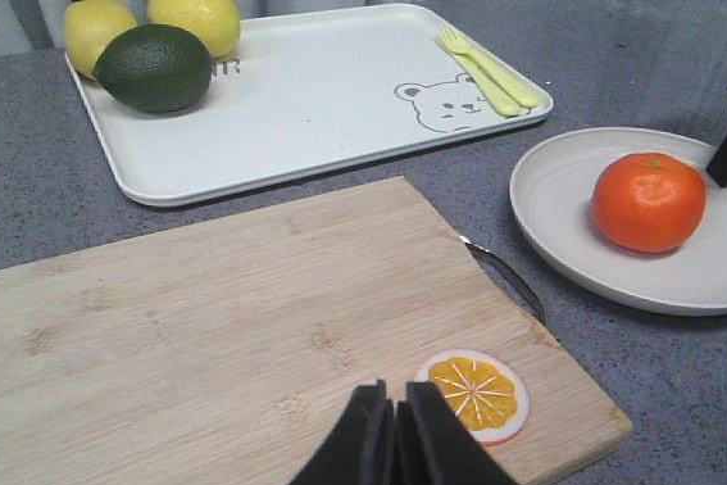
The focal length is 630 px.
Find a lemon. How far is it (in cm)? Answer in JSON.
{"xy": [212, 19], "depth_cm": 54.6}
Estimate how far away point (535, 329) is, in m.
0.356
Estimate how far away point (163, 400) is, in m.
0.301
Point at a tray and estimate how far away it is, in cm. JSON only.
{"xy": [326, 90], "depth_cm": 57.1}
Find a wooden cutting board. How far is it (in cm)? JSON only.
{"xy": [169, 371], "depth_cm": 31.4}
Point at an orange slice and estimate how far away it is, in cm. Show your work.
Position in the image: (486, 394)
Edge pixels: (442, 351), (518, 429)
Span in the image = √((518 - 442)² + (429 - 351)²) = 109 px
True span ≈ 5.7 cm
Depth = focal length · true span / span in the image = 630 · 5.7 / 109 = 32.9 cm
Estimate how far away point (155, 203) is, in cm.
42.0
